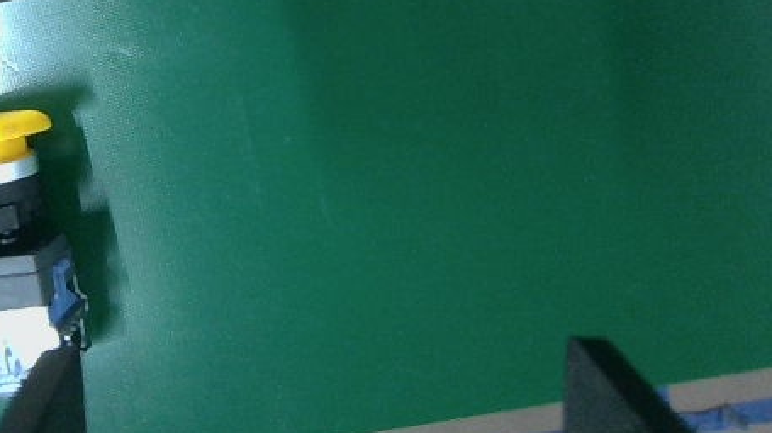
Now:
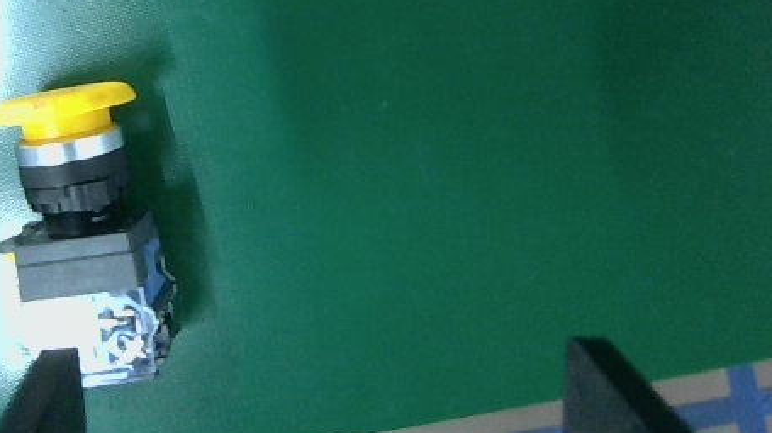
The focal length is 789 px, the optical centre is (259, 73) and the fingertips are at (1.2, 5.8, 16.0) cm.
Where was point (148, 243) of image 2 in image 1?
[57, 265]
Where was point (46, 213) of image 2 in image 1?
out of view
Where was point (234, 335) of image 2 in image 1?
[142, 351]
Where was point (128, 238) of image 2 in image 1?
[34, 260]
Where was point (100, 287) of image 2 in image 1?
[7, 305]
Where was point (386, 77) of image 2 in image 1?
[297, 113]
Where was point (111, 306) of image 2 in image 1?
[16, 323]
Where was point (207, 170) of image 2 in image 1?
[121, 196]
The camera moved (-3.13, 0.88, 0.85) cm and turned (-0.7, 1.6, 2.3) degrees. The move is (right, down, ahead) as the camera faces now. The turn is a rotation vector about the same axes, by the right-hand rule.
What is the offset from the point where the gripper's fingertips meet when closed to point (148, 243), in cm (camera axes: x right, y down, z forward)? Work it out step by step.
Same point in image 1: (57, 265)
Lens distortion: small
Without the rotation = (57, 265) rotated by (0.7, -1.6, -2.3) degrees = (42, 265)
Disparity in x = 42 − 148 = -106 px
Pixels from centre = 42 − 259 = -217 px
Depth = (focal length × move right − pixels from centre × move ahead) / disparity = (789 × (-3.13) − (-217) × 0.85) / (-106) = (-2469.57 − (-184.45)) / (-106) = -2285.12 / (-106) = 21.6 cm
Right of the camera = (x − centre x) × depth / focal length = (148 − 259) × 21.6 / 789 = -3.0 cm
Down from the camera = (y − centre y) × depth / focal length = (243 − 73) × 21.6 / 789 = 4.7 cm
From the fingertips = (right, down, depth) − fingertips = (-3.0, 4.7, 21.6) − (1.2, 5.8, 16.0) = (-4.2, -1.1, 5.6) cm
Between the fingers? no
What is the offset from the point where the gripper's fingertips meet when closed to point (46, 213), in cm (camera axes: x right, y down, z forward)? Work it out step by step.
Same point in image 1: out of view, so can't triangulate
Depth ≈ 21.9 cm
Right of the camera = (x − centre x) × depth / focal length = (46 − 259) × 21.9 / 789 = -5.9 cm
Down from the camera = (y − centre y) × depth / focal length = (213 − 73) × 21.9 / 789 = 3.9 cm
From the fingertips = (right, down, depth) − fingertips = (-5.9, 3.9, 21.9) − (1.2, 5.8, 16.0) = (-7.1, -1.9, 5.9) cm
Between the fingers? no
